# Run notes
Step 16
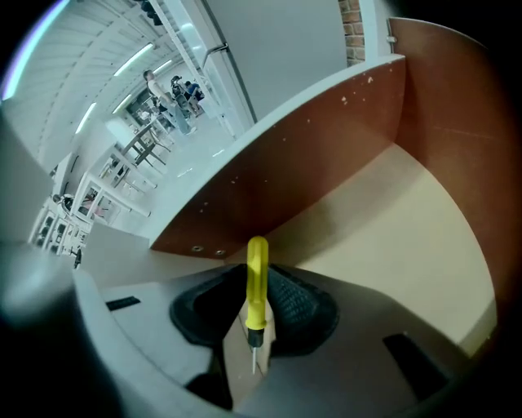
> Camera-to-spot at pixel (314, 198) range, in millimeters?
119 millimeters
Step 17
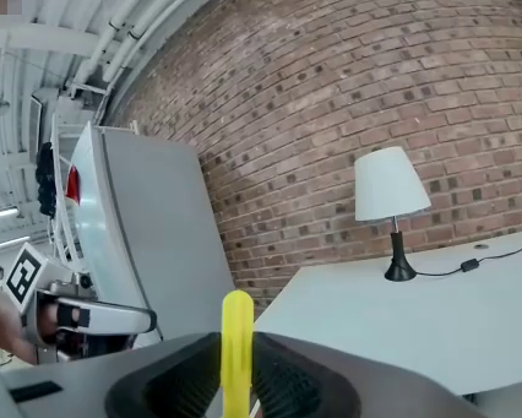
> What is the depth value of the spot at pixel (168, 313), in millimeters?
567 millimeters
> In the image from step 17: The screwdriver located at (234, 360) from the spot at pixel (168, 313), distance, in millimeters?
648 millimeters
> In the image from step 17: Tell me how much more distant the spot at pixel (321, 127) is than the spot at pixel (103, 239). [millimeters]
257 millimeters
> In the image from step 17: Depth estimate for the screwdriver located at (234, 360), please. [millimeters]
90 millimeters
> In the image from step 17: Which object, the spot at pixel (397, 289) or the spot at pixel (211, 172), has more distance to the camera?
The spot at pixel (211, 172)
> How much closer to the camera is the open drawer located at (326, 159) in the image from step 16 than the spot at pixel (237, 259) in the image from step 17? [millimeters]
928 millimeters
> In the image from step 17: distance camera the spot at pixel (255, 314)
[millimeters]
989 millimeters
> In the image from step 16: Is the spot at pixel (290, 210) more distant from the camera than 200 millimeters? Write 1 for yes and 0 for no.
0
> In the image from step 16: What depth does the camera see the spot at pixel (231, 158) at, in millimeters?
61 millimeters
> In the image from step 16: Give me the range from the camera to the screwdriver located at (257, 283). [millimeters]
102 millimeters
